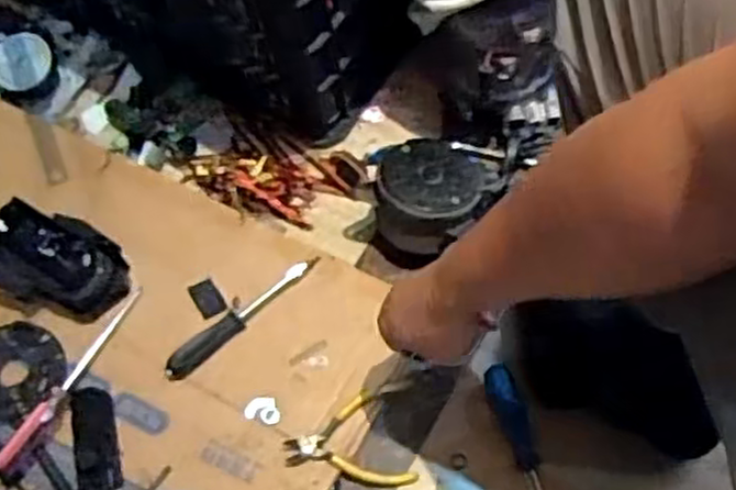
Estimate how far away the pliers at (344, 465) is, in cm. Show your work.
Edge pixels: (289, 463), (406, 384)
Real size across the line of sight ≈ 12.6 cm
Size in pixels = √((406 - 289)² + (463 - 384)²) = 141 px
Focal length ≈ 800 px
Distance = focal length × real size / size in pixels = 800 × 12.6 / 141 = 71.5 cm
